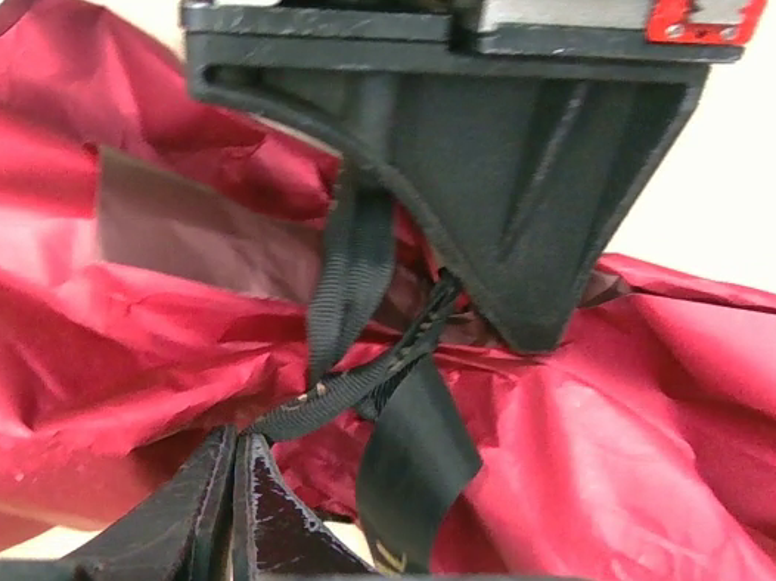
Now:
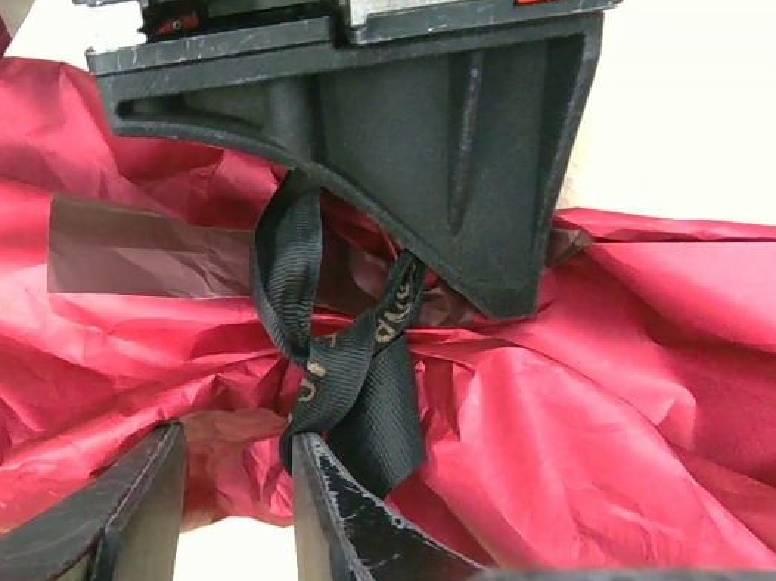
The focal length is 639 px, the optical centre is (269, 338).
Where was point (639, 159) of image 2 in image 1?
[673, 209]
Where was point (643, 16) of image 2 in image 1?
hidden
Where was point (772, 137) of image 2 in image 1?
out of view
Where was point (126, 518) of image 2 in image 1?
on the gripper
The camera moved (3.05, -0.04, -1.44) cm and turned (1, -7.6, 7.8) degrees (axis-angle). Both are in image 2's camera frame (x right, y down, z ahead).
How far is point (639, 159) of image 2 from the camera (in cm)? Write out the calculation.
Match in image 1: (673, 209)
Lens distortion: small
Corrected for the turn = (673, 209) rotated by (-1, 7.6, -7.8) degrees = (777, 144)
Disparity in x = 777 - 639 = 138 px
Pixels from centre = 777 - 269 = 508 px
Depth = (focal length · move right - pixels from centre · move ahead) / disparity = (639 · 3.05 - 508 · (-1.44)) / 138 = (1948.95 - (-731.52)) / 138 = 2680.47 / 138 = 19.4 cm
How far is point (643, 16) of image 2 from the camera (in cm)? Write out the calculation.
Match in image 1: hidden, so can't triangulate
Estimated depth ≈ 19.6 cm
